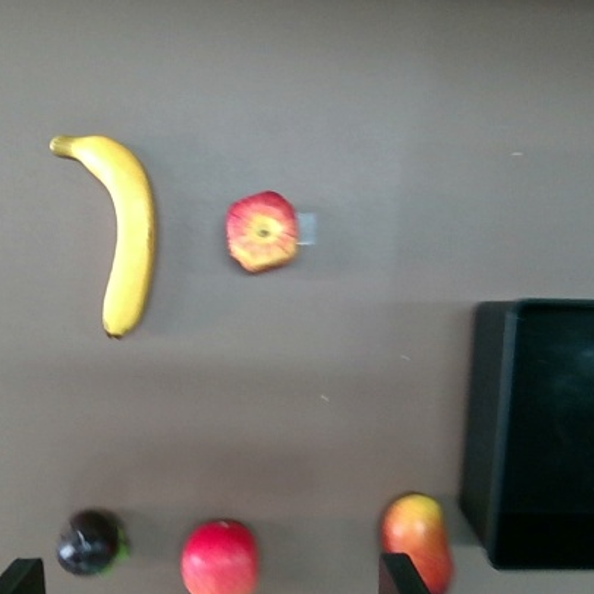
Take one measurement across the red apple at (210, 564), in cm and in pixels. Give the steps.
Real span ≈ 7.5 cm
Edges: (180, 564), (258, 564)
Span in the image = 258 − 180 = 78 px
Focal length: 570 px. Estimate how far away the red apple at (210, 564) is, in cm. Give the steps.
Distance = focal length × real span / span in the image = 570 × 7.5 / 78 = 54.8 cm
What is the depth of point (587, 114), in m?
0.532
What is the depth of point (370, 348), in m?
0.566
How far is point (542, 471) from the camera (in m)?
0.588
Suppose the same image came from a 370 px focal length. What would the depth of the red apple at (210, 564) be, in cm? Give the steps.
Distance = focal length × real span / span in the image = 370 × 7.5 / 78 = 35.6 cm
